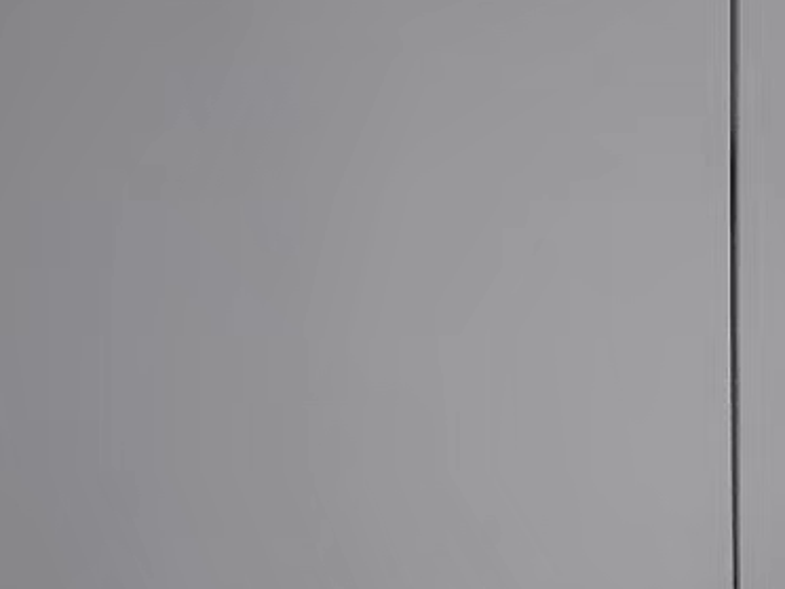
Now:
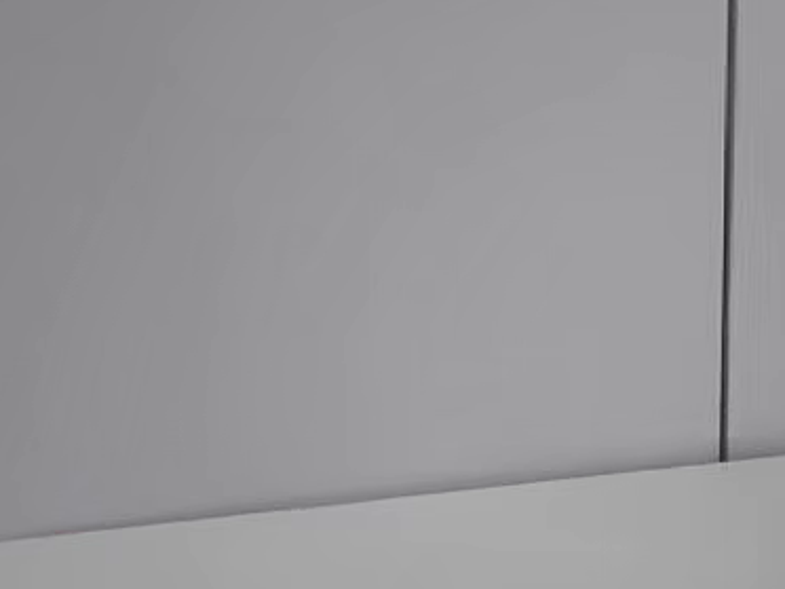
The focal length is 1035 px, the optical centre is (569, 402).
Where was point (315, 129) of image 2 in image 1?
[447, 434]
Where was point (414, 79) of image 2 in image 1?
[518, 400]
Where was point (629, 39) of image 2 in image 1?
[672, 371]
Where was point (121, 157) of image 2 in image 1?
[309, 456]
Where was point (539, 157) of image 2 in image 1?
[607, 448]
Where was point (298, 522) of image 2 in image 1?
out of view
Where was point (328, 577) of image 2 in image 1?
out of view
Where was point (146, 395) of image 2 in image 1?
out of view
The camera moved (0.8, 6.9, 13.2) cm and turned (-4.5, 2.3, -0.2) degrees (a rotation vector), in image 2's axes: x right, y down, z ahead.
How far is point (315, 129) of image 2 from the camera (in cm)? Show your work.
Same point in image 1: (447, 434)
Lens distortion: small
Without the rotation = (447, 434) rotated by (4.5, -2.3, 0.2) degrees = (405, 352)
Parallax in y = 352 − 129 = 223 px
Pixels from centre = 352 − 402 = -50 px
Depth = (focal length × move down − pixels from centre × move ahead) ÷ parallax = (1035 × 6.9 − (-50) × 13.2) ÷ 223 = (7141.5 − (-660)) ÷ 223 = 7801.5 ÷ 223 = 35.0 cm
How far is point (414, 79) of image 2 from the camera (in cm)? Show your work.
Same point in image 1: (518, 400)
Lens distortion: small
Without the rotation = (518, 400) rotated by (4.5, -2.3, 0.2) degrees = (476, 318)
Parallax in y = 318 − 79 = 239 px
Pixels from centre = 318 − 402 = -84 px
Depth = (focal length × move down − pixels from centre × move ahead) ÷ parallax = (1035 × 6.9 − (-84) × 13.2) ÷ 239 = (7141.5 − (-1108.8)) ÷ 239 = 8250.3 ÷ 239 = 34.5 cm
